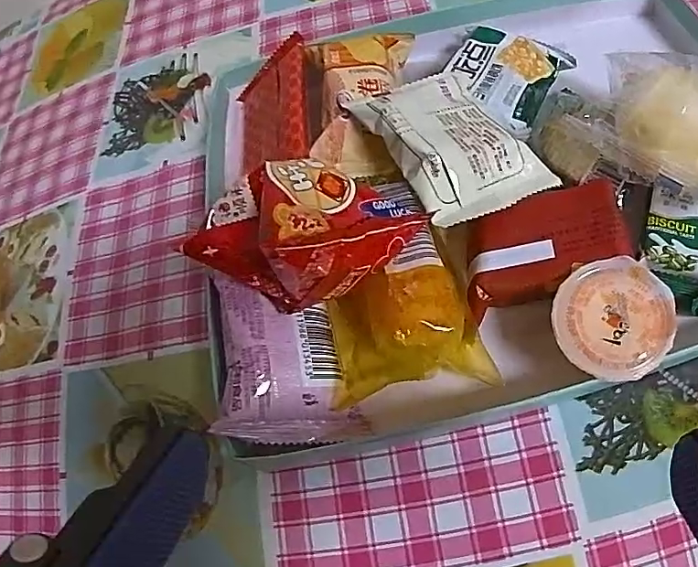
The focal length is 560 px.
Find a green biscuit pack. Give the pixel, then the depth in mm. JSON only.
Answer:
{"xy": [685, 251], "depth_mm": 205}

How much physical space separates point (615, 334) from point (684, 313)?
0.195ft

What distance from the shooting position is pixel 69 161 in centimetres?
37.3

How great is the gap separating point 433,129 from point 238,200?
0.300ft

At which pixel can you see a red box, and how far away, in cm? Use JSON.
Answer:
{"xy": [543, 242], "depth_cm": 21.8}

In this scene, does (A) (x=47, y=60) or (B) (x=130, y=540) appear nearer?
(B) (x=130, y=540)

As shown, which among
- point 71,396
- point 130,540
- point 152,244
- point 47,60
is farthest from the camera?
point 47,60

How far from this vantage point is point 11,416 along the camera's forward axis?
11.39 inches

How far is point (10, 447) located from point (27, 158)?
0.232m

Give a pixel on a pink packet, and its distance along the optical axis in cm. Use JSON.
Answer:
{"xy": [269, 361], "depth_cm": 21.4}

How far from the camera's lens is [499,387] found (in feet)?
0.750

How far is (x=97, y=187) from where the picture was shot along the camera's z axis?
1.153 ft

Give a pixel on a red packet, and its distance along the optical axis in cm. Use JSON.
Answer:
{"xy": [306, 233], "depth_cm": 18.5}

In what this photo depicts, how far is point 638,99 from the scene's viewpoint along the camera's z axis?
0.665 ft

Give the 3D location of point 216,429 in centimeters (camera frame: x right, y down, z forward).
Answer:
(-5.3, 5.7, 21.2)

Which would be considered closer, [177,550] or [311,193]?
[311,193]

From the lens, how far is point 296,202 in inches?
7.45

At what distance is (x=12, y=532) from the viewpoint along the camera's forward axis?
0.835 feet

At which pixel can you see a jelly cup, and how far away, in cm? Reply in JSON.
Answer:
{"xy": [614, 320], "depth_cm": 19.1}

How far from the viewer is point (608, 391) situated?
0.217m

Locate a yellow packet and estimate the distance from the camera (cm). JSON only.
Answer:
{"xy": [406, 325], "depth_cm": 21.4}

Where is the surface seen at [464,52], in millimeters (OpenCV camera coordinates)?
(61, -127, 285)

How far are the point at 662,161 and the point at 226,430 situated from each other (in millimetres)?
205
